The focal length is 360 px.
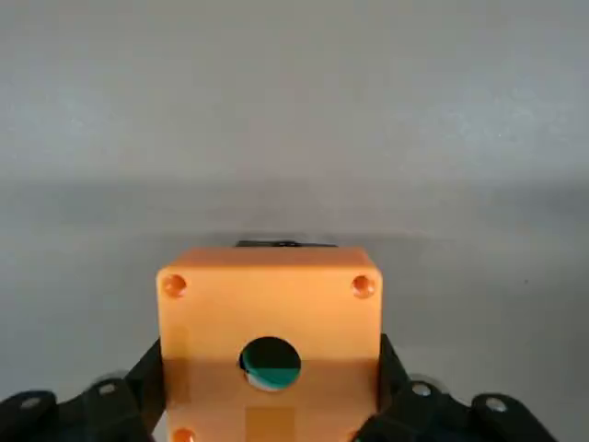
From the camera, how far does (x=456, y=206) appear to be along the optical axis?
22.9cm

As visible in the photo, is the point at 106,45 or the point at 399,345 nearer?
the point at 106,45

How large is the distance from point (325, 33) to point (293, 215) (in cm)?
11.1

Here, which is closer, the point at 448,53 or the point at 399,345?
the point at 448,53

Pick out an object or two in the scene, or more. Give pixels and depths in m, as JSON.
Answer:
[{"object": "orange button box", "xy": [220, 318], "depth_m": 0.121}]

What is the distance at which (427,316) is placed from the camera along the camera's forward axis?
0.24m

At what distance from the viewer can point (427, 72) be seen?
0.705ft

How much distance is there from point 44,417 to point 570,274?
287 mm

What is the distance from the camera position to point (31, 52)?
0.712 feet

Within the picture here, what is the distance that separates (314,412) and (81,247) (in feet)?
0.64

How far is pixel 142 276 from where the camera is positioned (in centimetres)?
24.1

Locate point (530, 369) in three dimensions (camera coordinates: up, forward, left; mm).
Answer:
(-101, 248, -164)

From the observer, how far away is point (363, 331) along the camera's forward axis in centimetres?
12.1

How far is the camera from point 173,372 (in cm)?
12.3

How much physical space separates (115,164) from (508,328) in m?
0.28

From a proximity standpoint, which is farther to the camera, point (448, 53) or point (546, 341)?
point (546, 341)

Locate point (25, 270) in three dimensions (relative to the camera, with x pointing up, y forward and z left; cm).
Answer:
(-3.0, 24.2, 18.5)

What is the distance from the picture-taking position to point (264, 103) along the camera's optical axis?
0.722 feet
